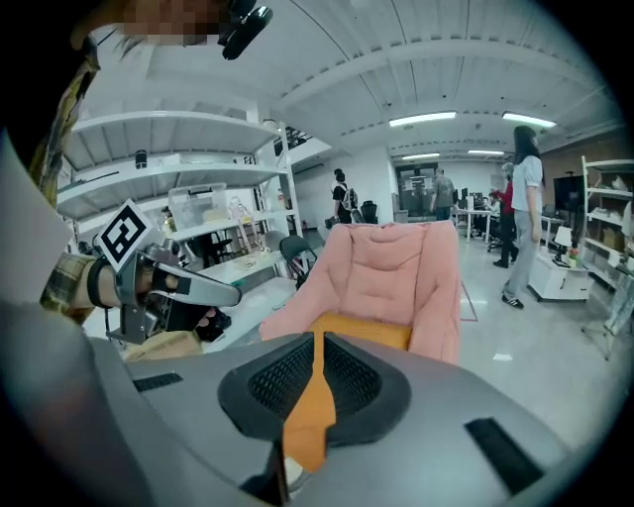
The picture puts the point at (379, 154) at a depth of 3.77 metres.
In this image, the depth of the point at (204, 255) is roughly 2.86 metres.
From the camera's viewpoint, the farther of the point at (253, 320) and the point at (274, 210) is the point at (274, 210).
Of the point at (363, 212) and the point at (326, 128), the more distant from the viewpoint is the point at (363, 212).
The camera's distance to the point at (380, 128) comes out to 2.74 metres.
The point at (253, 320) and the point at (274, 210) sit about 1.03 metres from each other.
